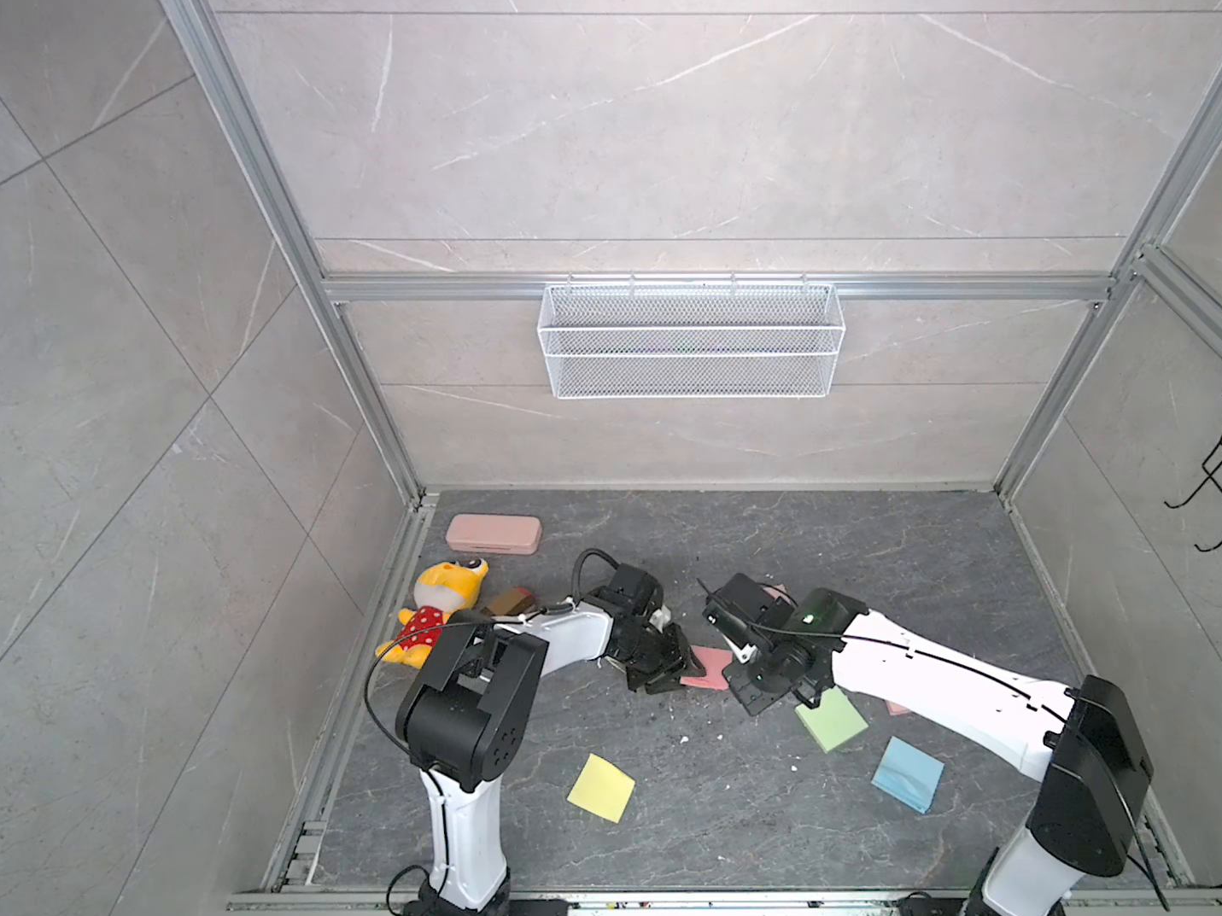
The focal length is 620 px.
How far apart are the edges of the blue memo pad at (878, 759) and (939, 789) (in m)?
0.085
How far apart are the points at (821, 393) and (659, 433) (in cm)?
32.8
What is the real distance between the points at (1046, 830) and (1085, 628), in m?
0.744
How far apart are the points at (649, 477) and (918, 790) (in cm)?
73.3
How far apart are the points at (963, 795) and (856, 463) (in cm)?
63.7
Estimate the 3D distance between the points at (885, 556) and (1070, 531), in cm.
32.8
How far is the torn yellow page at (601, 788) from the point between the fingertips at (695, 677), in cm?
21.0
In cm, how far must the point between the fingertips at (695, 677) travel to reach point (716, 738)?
9.7
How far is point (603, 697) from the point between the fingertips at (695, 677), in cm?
14.5
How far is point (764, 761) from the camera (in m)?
0.891
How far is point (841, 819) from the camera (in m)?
0.841
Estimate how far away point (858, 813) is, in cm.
84.8
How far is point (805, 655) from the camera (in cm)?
57.0
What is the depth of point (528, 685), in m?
0.527
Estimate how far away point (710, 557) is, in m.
1.130
